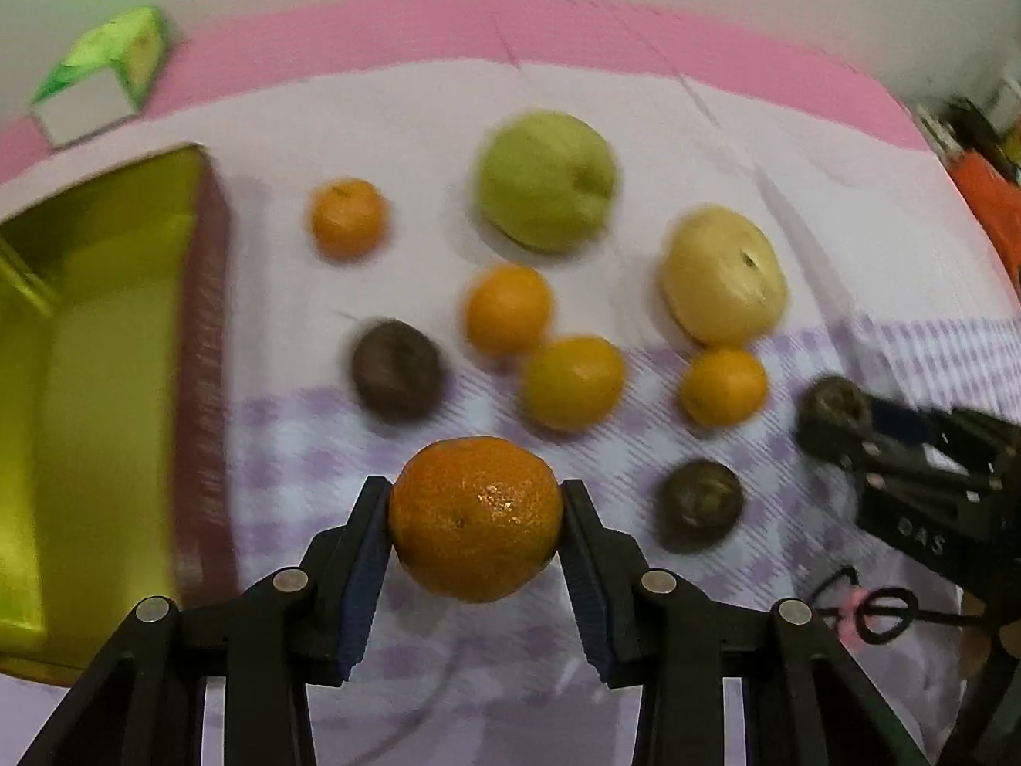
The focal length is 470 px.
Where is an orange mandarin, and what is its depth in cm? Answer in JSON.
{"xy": [475, 524], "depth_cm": 9.7}
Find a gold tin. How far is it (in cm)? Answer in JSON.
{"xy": [85, 385], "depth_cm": 17.9}
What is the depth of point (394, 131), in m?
0.263
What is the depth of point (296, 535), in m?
0.164
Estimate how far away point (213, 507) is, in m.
0.145
